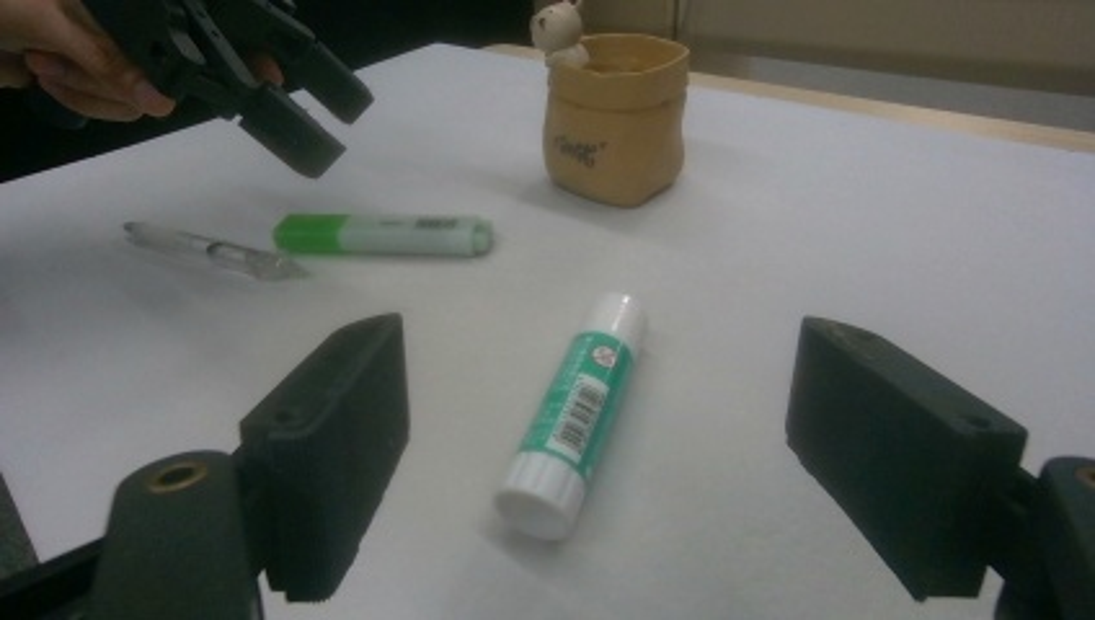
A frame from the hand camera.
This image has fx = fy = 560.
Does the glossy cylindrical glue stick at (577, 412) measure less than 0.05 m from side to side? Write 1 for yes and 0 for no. 1
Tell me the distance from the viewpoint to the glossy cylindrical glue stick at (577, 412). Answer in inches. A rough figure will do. approx. 7 in
